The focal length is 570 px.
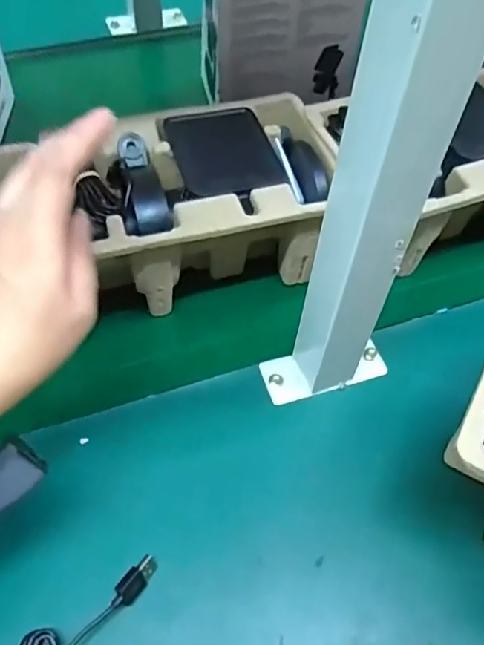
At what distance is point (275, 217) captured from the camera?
1.414ft

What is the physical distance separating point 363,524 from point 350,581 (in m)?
0.04

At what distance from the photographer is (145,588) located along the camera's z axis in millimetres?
370

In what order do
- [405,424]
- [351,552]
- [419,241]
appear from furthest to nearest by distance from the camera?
[419,241] > [405,424] > [351,552]

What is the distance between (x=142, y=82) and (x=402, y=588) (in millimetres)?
683

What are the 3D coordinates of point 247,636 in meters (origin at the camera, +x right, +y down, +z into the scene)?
(0.004, 0.197, 0.356)

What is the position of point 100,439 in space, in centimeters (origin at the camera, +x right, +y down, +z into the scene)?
(-10.5, 8.7, 42.6)

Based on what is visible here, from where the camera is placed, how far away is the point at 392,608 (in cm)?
36.6

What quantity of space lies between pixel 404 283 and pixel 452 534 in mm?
259

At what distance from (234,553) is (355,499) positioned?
94 millimetres

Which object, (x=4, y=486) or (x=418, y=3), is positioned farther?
(x=4, y=486)

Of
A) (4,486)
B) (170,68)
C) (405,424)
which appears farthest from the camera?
(170,68)

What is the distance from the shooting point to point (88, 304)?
297 millimetres

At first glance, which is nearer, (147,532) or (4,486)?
(4,486)

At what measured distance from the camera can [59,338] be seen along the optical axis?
28.2 centimetres

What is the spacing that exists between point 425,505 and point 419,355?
13.0cm

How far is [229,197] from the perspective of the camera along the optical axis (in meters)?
0.43

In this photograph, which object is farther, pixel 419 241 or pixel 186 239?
pixel 419 241

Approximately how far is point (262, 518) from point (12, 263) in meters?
0.24

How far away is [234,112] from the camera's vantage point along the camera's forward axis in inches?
19.87

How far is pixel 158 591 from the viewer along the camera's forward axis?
1.219 ft

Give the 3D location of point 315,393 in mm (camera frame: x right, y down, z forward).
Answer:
(58, 56, 450)

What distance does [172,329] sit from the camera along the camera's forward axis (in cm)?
49.3
